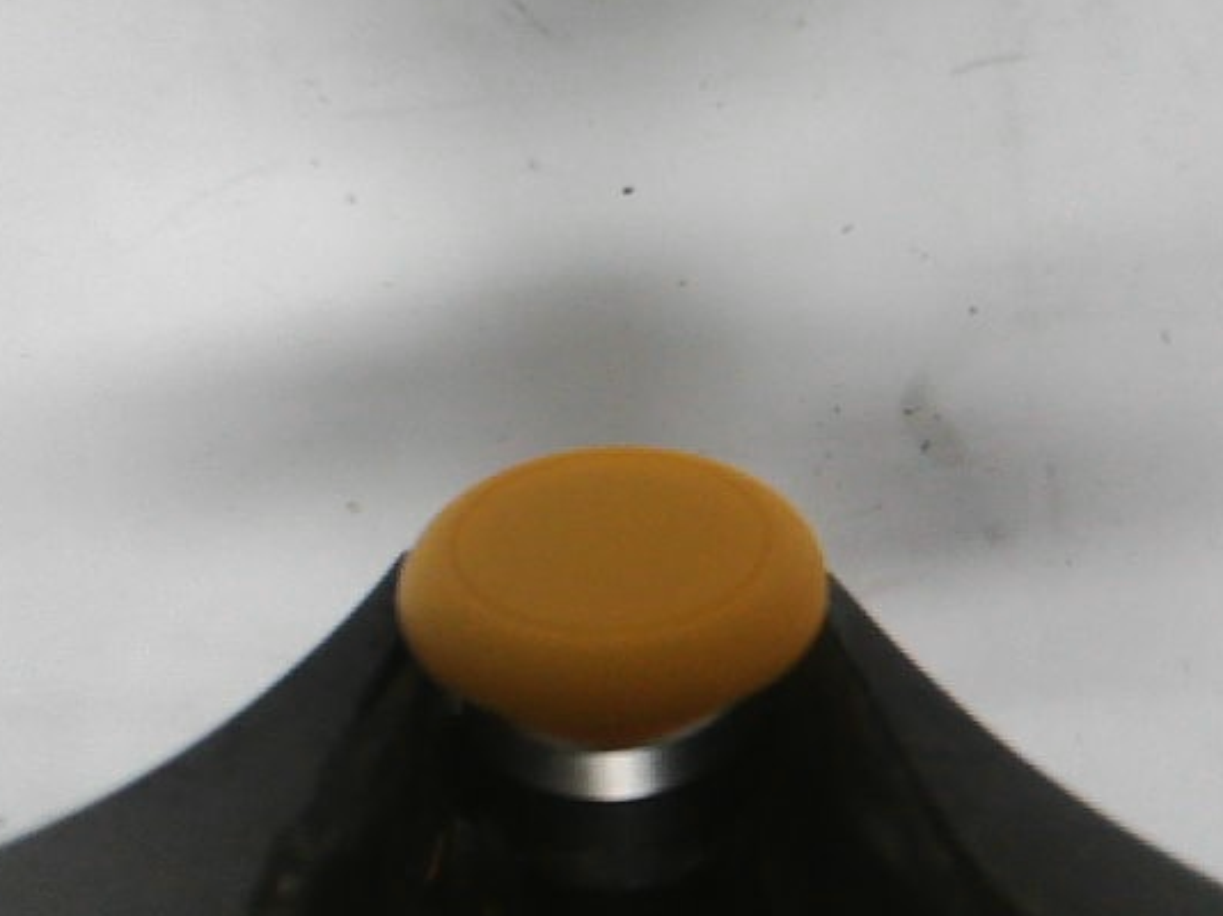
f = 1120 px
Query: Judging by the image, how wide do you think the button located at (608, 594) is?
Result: Around 3.8 cm.
